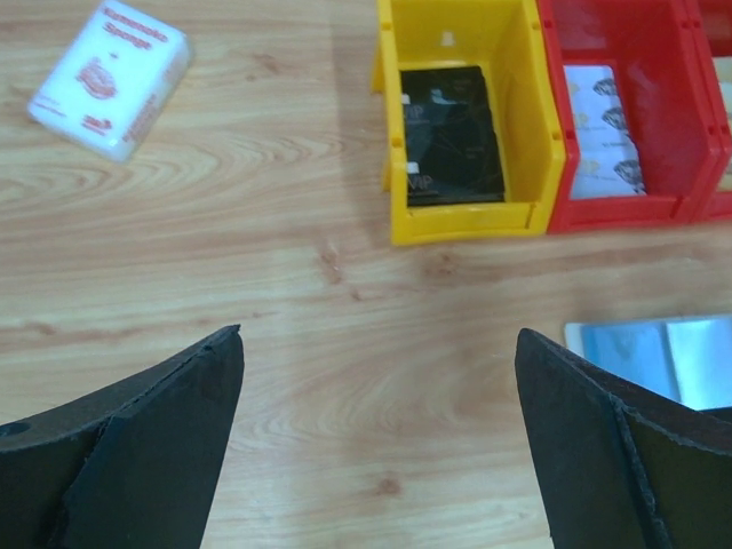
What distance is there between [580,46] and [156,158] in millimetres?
374

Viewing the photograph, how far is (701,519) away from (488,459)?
0.323m

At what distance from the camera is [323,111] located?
0.413 metres

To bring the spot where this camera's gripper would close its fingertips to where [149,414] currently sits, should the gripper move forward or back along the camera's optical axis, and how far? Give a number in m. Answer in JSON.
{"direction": "back", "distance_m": 0.060}

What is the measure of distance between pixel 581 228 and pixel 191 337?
306 millimetres

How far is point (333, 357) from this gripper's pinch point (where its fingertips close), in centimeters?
22.7

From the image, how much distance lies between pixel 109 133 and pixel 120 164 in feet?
0.096

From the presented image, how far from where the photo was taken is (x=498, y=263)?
39.6cm

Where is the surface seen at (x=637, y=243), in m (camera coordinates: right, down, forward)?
(0.230, -0.027, 0.410)

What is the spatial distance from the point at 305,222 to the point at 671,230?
1.022 feet

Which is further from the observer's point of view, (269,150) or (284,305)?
(269,150)

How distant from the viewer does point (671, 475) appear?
0.222ft

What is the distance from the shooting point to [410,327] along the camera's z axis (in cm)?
38.0

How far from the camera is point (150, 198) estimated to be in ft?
1.264

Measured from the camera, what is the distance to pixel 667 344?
1.254 feet

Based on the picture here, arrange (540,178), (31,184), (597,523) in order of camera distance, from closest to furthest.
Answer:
(597,523), (540,178), (31,184)

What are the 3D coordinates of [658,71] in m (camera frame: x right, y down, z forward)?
(0.239, -0.166, 0.394)

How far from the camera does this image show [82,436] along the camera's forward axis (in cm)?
7.1

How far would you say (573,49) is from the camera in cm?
43.4

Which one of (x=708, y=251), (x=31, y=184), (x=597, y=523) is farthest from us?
(x=708, y=251)

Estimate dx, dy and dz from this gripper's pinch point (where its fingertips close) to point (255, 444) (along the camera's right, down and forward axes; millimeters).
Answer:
(-82, 102, 204)

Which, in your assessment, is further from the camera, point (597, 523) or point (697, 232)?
point (697, 232)

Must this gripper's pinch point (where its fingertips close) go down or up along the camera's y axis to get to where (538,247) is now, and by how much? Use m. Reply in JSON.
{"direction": "up", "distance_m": 0.041}

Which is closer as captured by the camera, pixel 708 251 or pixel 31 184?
pixel 31 184

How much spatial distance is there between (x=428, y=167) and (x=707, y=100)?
21.2cm

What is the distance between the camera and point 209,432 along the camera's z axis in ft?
0.392

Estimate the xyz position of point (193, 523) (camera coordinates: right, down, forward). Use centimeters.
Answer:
(-3.9, 5.6, 11.1)
